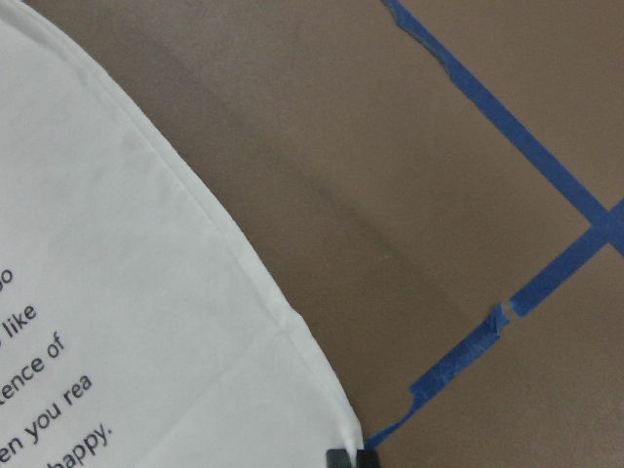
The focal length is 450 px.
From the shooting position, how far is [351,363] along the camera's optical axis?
20.9 centimetres

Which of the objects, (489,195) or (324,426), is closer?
(324,426)

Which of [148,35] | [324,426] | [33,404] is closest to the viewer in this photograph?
[324,426]

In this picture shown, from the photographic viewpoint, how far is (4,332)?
217 mm

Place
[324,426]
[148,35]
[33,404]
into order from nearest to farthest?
[324,426] → [33,404] → [148,35]

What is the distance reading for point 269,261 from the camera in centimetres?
21.9

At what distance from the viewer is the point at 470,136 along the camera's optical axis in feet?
0.724

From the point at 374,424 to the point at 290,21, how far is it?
205mm

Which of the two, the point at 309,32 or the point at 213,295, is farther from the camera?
the point at 309,32

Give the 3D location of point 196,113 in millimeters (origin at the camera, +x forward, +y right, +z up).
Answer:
(233, -60, 62)

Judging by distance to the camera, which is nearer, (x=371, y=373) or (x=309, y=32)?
(x=371, y=373)

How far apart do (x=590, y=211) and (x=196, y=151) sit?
0.193m

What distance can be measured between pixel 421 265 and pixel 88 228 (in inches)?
6.35

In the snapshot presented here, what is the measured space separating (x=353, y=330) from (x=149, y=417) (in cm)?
10.0

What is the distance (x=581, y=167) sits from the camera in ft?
0.703

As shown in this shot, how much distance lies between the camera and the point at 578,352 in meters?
0.202

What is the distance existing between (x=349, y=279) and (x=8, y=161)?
7.17 inches

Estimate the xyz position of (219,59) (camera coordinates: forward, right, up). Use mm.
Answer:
(237, -49, 91)

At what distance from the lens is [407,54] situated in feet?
0.753

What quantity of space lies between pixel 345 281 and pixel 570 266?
0.104 m

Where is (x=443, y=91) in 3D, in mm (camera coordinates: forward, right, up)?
(225, 65, 71)

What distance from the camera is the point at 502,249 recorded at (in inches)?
8.33

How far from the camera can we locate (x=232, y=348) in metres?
0.202
